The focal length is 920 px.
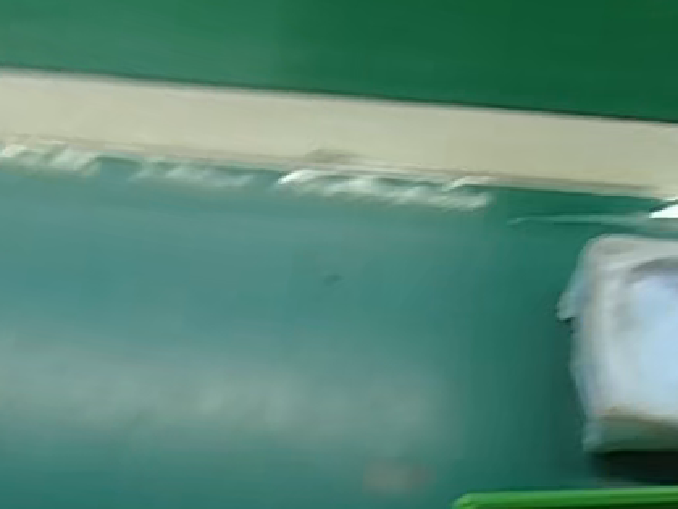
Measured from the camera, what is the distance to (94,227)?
41.1 cm

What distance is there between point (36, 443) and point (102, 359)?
0.128ft

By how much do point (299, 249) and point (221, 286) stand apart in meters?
0.036

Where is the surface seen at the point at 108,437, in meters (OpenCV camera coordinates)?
(-0.086, 0.070, 0.366)

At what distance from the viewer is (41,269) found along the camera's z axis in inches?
15.74

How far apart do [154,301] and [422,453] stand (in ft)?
0.414

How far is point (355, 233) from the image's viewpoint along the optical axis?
400 mm

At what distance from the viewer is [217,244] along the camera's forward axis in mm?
402

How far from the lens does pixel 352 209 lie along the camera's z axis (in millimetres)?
407

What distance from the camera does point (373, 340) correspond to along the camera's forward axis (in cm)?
37.7

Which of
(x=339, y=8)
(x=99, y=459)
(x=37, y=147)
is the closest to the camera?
(x=99, y=459)

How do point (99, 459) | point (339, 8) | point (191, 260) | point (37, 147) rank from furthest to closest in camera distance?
point (339, 8) → point (37, 147) → point (191, 260) → point (99, 459)

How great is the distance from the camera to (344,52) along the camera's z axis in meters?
0.523

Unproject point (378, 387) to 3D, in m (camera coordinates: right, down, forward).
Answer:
(0.016, 0.053, 0.368)

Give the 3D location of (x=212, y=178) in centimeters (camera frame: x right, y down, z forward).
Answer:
(-5.6, -3.4, 42.6)

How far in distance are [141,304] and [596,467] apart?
193 mm

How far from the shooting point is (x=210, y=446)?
36.4cm

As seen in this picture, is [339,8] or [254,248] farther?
[339,8]

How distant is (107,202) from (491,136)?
0.178 meters

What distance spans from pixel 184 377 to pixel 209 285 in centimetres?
4.0

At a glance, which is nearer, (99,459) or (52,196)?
(99,459)

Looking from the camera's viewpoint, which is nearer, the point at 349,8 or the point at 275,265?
the point at 275,265

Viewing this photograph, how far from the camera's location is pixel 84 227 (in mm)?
411
